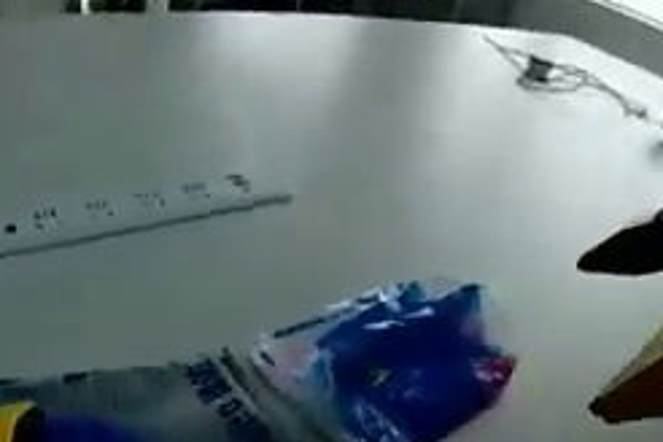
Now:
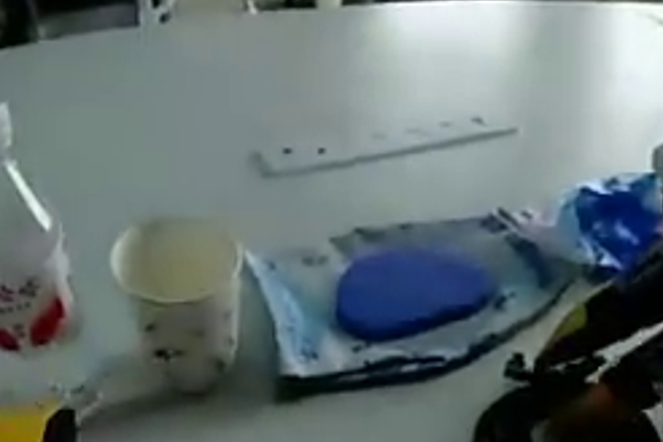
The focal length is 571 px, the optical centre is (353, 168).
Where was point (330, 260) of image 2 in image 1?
out of view
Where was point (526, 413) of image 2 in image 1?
out of view
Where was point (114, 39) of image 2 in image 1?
out of view
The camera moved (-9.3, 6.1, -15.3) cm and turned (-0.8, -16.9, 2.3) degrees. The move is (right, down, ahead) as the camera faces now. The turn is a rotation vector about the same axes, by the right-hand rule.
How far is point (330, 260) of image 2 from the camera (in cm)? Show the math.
Match in image 1: out of view, so can't triangulate
Estimated depth ≈ 39.0 cm
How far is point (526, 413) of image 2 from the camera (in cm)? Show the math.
Match in image 1: out of view, so can't triangulate
Estimated depth ≈ 27.5 cm
